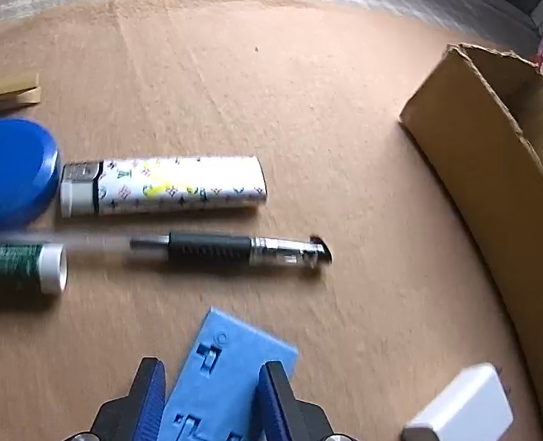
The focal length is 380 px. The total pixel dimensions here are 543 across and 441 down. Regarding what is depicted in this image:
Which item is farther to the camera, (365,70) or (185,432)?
(365,70)

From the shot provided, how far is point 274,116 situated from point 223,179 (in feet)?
0.202

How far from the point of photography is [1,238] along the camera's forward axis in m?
0.115

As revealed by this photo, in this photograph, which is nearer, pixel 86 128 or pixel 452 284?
pixel 86 128

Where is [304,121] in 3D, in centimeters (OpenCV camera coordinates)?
(1.9, -5.3, 20.3)

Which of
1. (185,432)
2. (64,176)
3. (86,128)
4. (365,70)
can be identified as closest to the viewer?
(185,432)

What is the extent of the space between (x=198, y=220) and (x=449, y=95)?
0.156 m

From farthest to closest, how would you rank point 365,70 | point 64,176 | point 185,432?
point 365,70
point 64,176
point 185,432

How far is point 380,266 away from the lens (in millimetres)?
174

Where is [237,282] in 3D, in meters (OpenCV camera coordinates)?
(-0.013, 0.024, 0.146)

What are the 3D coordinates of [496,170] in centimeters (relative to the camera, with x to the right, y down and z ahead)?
(12.3, -3.0, 18.2)

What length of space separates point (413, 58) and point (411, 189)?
0.517 feet

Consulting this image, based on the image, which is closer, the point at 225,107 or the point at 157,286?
the point at 157,286

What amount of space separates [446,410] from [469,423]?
1.3 cm

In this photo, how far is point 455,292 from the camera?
185 millimetres

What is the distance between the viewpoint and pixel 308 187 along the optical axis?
18.1 cm

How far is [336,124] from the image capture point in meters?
0.211

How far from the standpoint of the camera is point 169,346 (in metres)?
0.126

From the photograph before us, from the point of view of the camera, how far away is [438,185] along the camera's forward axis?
22.0 cm

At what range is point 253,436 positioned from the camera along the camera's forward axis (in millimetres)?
114

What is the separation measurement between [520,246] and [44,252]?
222 millimetres

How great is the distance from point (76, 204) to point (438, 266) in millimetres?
173

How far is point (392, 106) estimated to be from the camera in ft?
0.795
